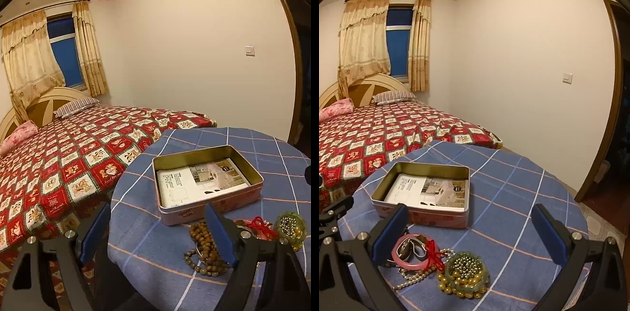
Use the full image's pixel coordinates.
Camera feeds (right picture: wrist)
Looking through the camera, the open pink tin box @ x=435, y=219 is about 24.1 cm away.
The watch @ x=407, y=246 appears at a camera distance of 18.3 cm.
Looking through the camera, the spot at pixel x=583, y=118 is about 95.3 cm away.
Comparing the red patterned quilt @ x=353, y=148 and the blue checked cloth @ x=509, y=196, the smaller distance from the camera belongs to the blue checked cloth.
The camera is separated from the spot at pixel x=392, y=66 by 172.7 cm.
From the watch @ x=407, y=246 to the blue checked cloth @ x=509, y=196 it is 25.6 cm.
